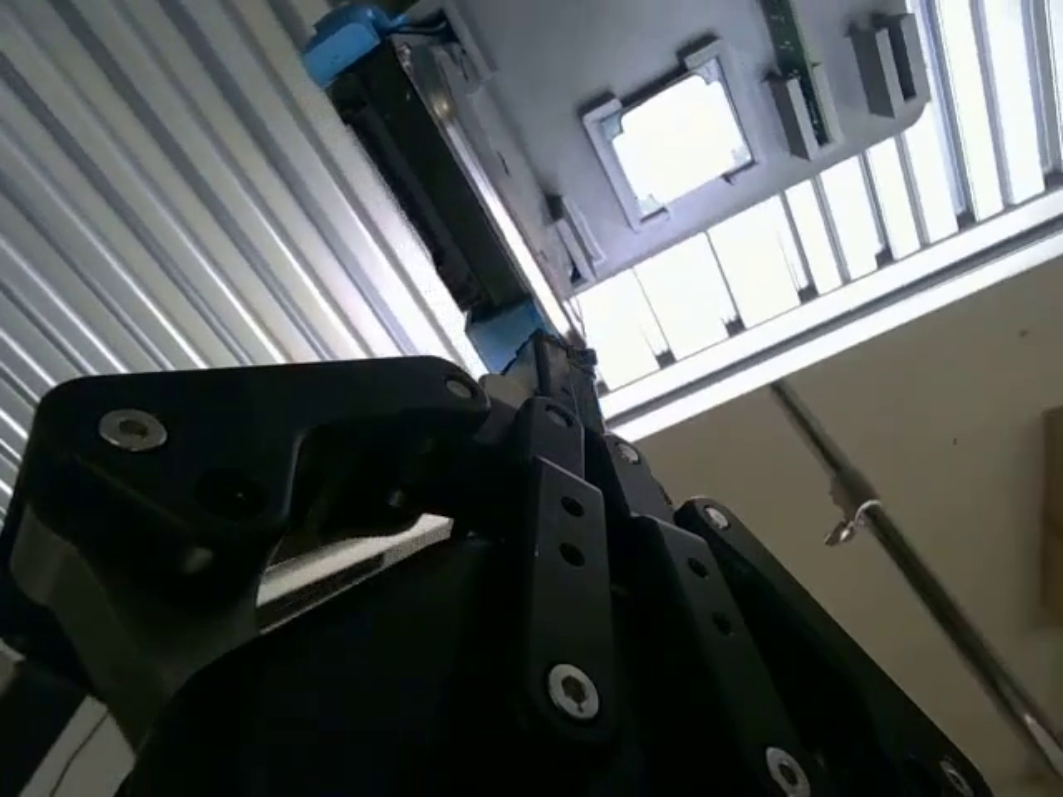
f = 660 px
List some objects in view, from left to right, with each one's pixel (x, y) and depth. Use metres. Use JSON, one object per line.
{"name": "corrugated metal panel", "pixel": [176, 190], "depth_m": 0.309}
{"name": "gray plastic housing", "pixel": [813, 85], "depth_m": 0.264}

